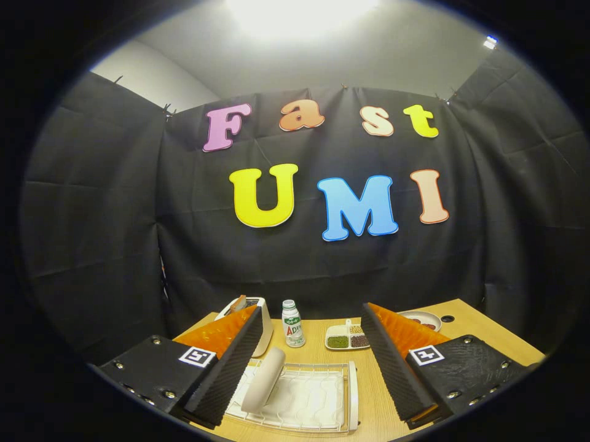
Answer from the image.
Q1. How far does pixel [404, 167] lie from the point of view of this shot? Tell me briefly.
A1. Pixel [404, 167] sits about 84.5cm away.

Q2. Check whether pixel [251, 221] lies at a greater depth than pixel [261, 356].
A2. Yes

Q3. what is distance of pixel [246, 129] to the camera
Tell me briefly.
A3. 91.7cm, roughly.

Q4. how far is pixel [337, 165] from pixel [173, 296] in real life
Tell me briefly.
A4. Roughly 113.8cm in a straight line.

Q5. Is pixel [337, 165] more distant from the camera than 200cm?
A5. No

Q6. what is distance of pixel [214, 112] to the camera
Tell me briefly.
A6. Approximately 93.1cm.

Q7. Give me the depth of pixel [173, 296]. Tell me briefly.
A7. Approximately 87.5cm.

